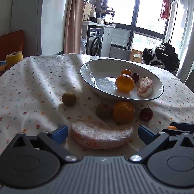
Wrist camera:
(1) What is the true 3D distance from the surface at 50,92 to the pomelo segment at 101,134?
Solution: It's about 14.4 cm.
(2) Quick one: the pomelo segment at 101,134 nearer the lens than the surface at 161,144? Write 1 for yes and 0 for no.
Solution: 0
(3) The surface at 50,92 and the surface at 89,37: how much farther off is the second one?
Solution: Around 125.0 cm, I think.
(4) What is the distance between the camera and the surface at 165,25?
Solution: Depth: 178.8 cm.
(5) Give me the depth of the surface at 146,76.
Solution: 29.6 cm.
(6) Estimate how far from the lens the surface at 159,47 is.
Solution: Around 101.1 cm.
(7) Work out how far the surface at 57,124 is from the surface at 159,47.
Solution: 127.8 cm or so.
